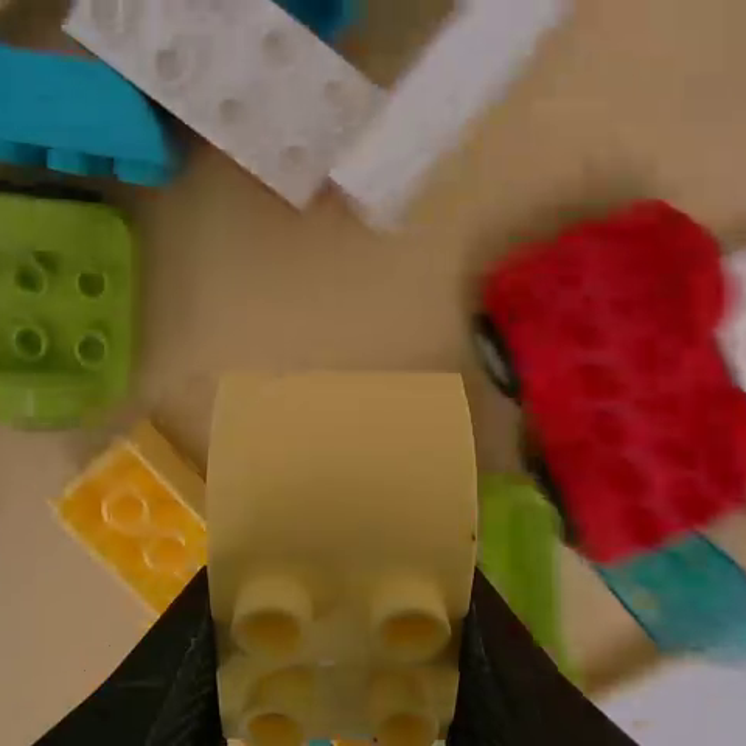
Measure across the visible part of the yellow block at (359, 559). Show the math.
Real size ≈ 3.3 cm
Endpoints: (209, 559), (474, 559)
Size in the image = 474 − 209 = 265 px
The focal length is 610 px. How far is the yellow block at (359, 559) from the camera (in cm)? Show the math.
Depth = focal length × real size ÷ size in the image = 610 × 3.3 ÷ 265 = 7.6 cm
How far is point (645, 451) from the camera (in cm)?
15.6
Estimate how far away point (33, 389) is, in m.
0.146
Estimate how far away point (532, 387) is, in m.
0.157
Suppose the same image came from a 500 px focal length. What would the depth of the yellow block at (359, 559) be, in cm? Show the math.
Depth = focal length × real size ÷ size in the image = 500 × 3.3 ÷ 265 = 6.2 cm
